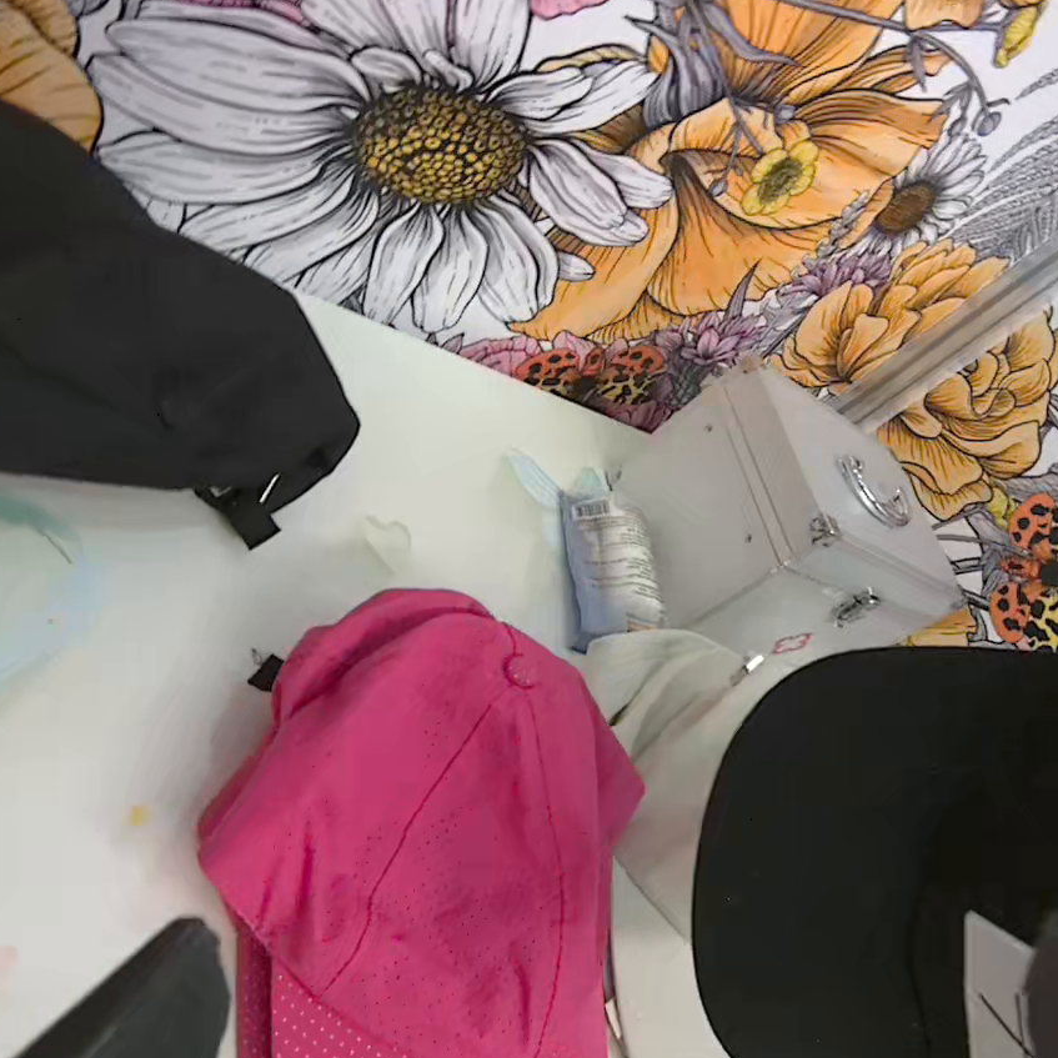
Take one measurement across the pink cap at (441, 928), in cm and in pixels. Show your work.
Real span ≈ 13.7 cm
Edges: (244, 928), (605, 928)
Span in pixels = 605 − 244 = 361 px
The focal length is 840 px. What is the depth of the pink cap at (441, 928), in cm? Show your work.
Distance = focal length × real span ÷ span in pixels = 840 × 13.7 ÷ 361 = 31.9 cm
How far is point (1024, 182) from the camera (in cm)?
73.9
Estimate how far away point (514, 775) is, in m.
0.358
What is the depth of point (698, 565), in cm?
62.8
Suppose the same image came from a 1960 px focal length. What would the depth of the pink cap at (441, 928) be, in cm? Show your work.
Distance = focal length × real span ÷ span in pixels = 1960 × 13.7 ÷ 361 = 74.4 cm
